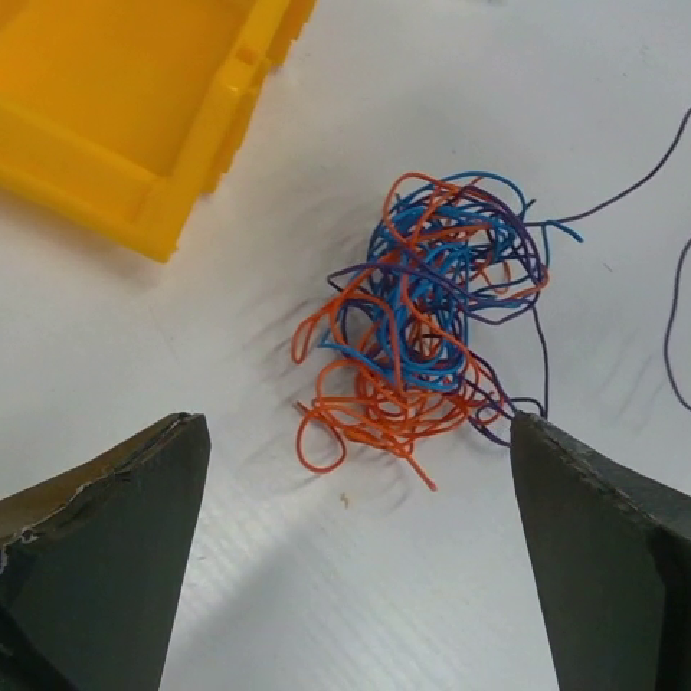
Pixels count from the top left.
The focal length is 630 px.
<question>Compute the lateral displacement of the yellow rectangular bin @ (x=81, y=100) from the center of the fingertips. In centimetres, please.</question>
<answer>11.7 cm left, roughly.</answer>
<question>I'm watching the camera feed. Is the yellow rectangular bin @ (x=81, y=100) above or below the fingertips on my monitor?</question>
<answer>In the picture, the yellow rectangular bin @ (x=81, y=100) is above the fingertips.</answer>
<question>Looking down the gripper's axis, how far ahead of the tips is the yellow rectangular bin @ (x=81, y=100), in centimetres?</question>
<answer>The yellow rectangular bin @ (x=81, y=100): 17.3 cm.</answer>
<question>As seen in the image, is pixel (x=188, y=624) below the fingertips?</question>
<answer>Yes.</answer>
